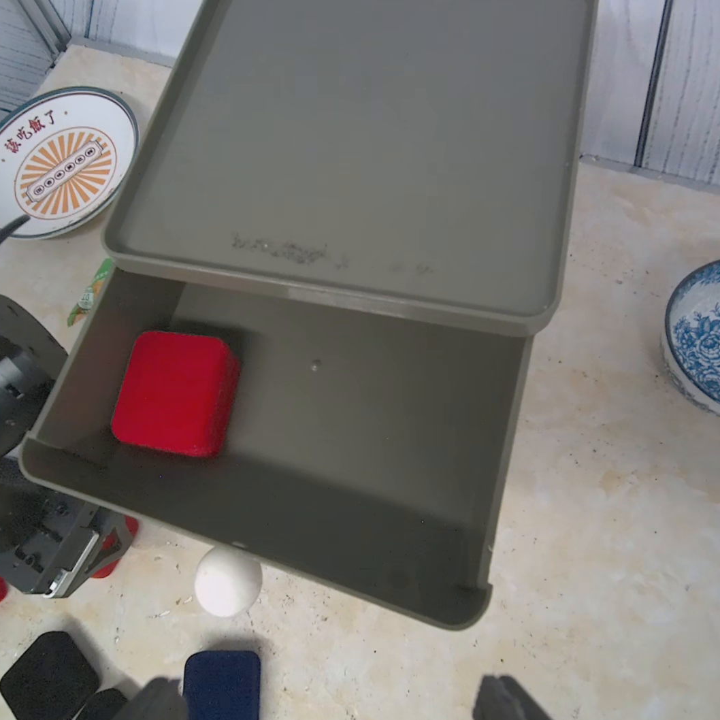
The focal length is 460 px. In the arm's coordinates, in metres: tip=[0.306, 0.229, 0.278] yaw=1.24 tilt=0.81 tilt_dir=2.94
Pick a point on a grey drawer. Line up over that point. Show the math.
Grey drawer: pixel (498, 485)
Going straight down, the gripper lands at: (381, 623)
Gap right in the picture: about 0.049 m
Gap up in the picture: about 0.051 m
Picture right, in the arm's axes = (cos(yaw), sin(yaw)) = (cos(1.24), sin(1.24)) = (0.325, 0.946)
Picture up, in the arm's axes = (-sin(yaw), cos(yaw)) = (-0.946, 0.325)
Move = gap right * picture right + gap up * picture up = 0.049 * (0.325, 0.946) + 0.051 * (-0.946, 0.325) = (-0.032, 0.063) m
New position = tip + move = (0.306, 0.229) + (-0.032, 0.063) = (0.274, 0.292) m
Distance to move = sqrt((-0.032)^2 + 0.063^2) = 0.071 m
Lined up to begin with (within 0.02 m)? 0.071 >= 0.02, so no
